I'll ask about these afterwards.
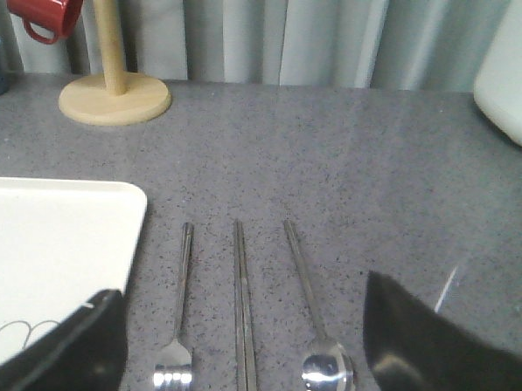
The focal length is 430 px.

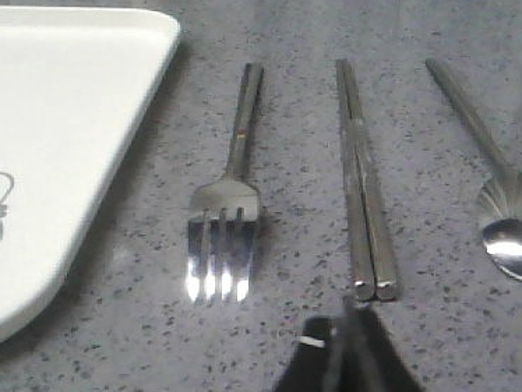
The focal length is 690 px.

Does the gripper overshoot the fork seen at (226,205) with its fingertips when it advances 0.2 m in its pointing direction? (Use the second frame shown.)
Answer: Yes.
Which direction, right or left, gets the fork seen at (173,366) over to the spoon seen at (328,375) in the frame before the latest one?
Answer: Right.
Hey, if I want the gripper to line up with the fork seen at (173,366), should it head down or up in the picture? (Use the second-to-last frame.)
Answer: Down.
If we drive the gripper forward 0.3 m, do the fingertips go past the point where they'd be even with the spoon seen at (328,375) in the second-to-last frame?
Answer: Yes.
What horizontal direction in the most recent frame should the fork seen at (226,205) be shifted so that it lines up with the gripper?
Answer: Right.
